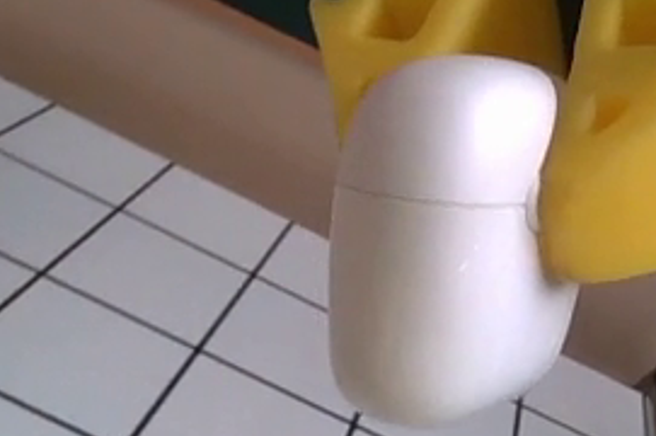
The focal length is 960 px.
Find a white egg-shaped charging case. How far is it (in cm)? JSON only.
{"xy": [449, 320], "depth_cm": 10.7}
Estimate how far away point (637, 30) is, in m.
0.12
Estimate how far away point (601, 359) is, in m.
0.81
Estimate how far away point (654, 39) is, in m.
0.12
